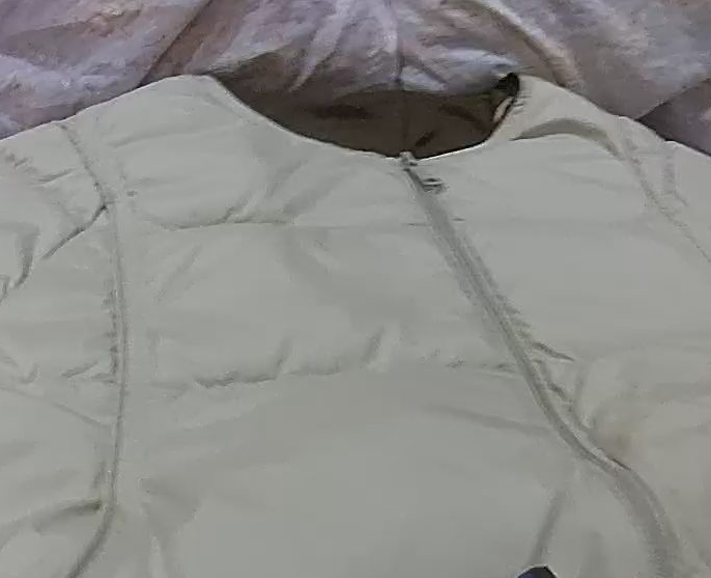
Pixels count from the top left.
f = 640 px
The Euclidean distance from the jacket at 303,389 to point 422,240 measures 11.8 centimetres.
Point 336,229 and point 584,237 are 13.0 centimetres apart.
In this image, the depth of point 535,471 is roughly 17.6 centimetres.
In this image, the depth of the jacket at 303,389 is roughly 20.0 centimetres.
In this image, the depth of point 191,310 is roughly 23.0 centimetres.
